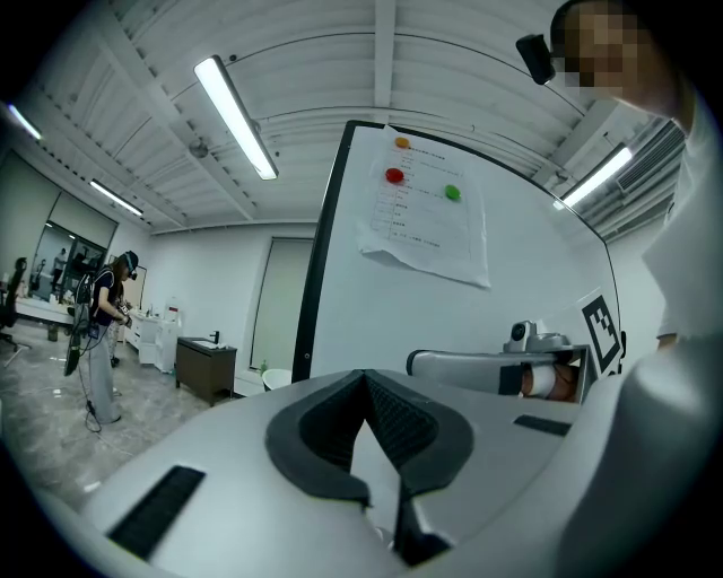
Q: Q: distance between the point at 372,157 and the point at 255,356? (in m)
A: 2.75 m
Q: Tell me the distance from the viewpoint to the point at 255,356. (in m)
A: 2.16 m
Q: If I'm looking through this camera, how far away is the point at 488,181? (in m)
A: 0.28 m
